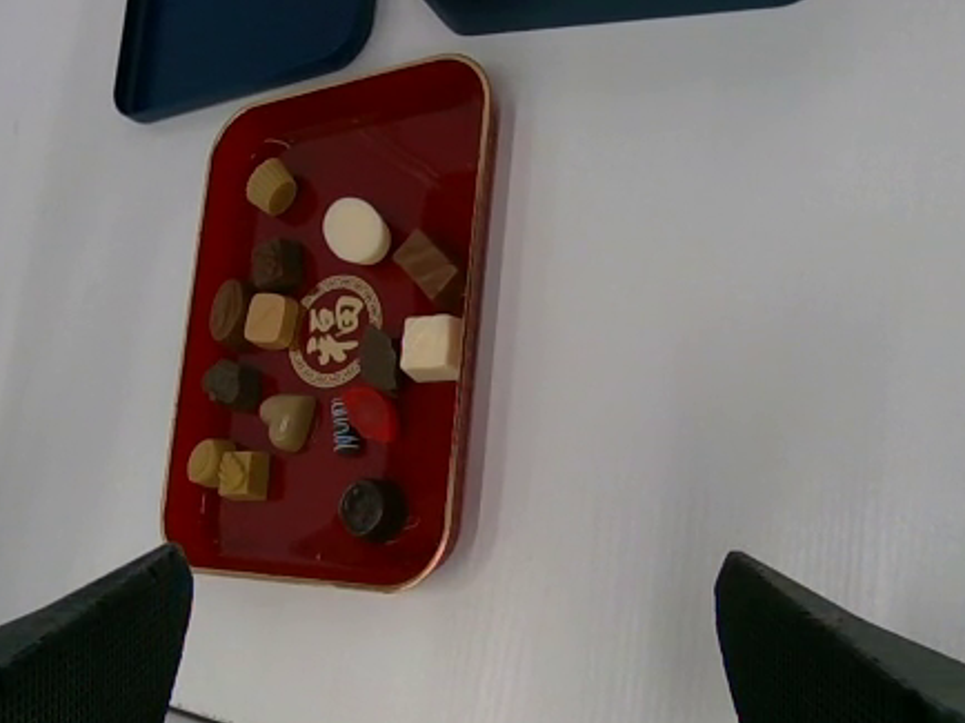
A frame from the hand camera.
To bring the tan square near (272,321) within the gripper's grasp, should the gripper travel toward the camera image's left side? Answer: yes
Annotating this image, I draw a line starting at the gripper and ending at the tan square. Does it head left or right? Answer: left
